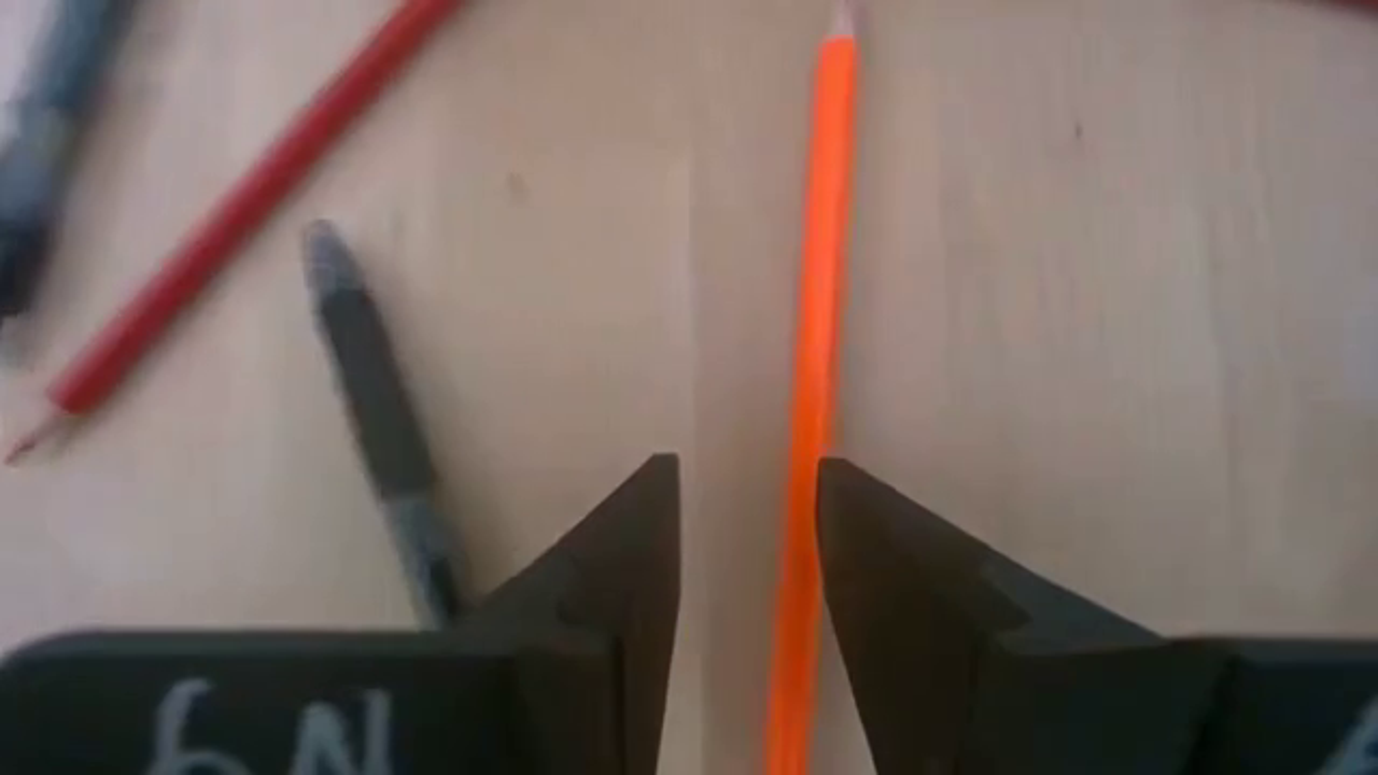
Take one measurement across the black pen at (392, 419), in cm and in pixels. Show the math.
Real size ≈ 1.2 cm
Edge pixels: (353, 433), (416, 412)
Size in the image = √((416 - 353)² + (433 - 412)²) = 66 px
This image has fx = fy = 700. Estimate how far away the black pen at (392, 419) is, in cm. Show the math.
Depth = focal length · real size / size in the image = 700 · 1.2 / 66 = 12.7 cm
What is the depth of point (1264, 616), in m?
0.12
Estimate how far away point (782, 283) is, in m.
0.13
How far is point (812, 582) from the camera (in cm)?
12.4
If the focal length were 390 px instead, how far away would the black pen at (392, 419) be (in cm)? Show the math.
Depth = focal length · real size / size in the image = 390 · 1.2 / 66 = 7.1 cm
